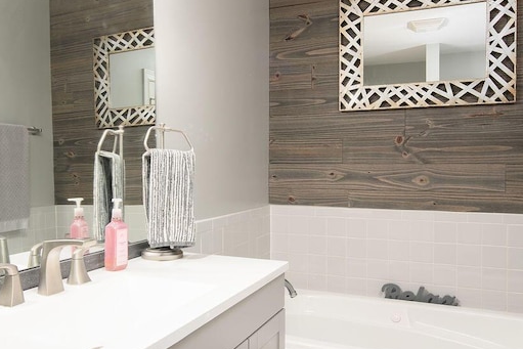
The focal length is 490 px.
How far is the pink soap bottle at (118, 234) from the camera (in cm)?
155.8
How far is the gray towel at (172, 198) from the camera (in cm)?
176.6
